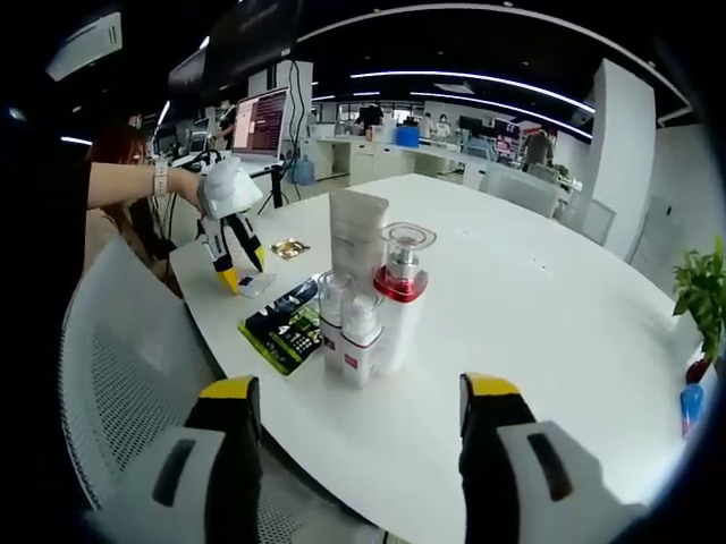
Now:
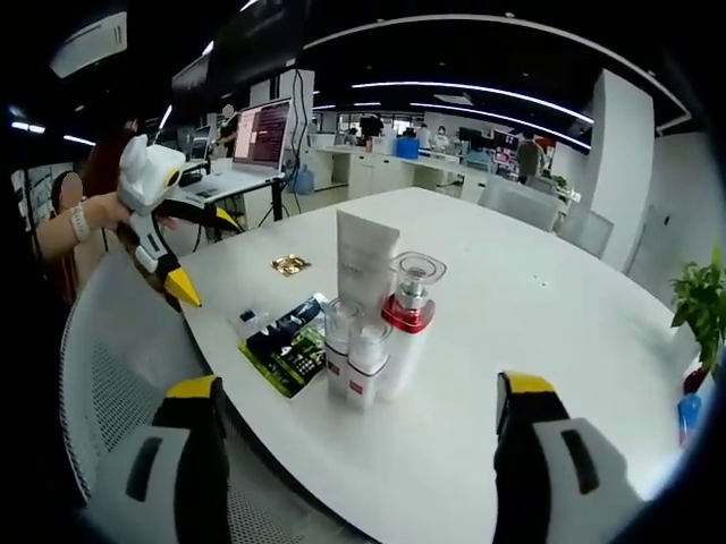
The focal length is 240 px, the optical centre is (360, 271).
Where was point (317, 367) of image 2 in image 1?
[314, 345]
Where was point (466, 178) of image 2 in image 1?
[467, 166]
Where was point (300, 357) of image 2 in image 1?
[297, 335]
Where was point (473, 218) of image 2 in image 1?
[473, 203]
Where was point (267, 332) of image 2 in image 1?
[265, 312]
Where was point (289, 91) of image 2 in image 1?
[286, 80]
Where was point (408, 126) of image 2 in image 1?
[409, 115]
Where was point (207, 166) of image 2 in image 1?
[206, 157]
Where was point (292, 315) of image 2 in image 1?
[290, 296]
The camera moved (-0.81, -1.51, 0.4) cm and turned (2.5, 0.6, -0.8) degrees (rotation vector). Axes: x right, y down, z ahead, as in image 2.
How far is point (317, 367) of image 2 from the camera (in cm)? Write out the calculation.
Match in image 1: (314, 345)
Lens distortion: too large to triangulate
Estimated depth ≈ 26.8 cm
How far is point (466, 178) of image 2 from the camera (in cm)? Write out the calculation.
Match in image 1: (467, 166)
Lens distortion: too large to triangulate
Estimated depth ≈ 210.7 cm
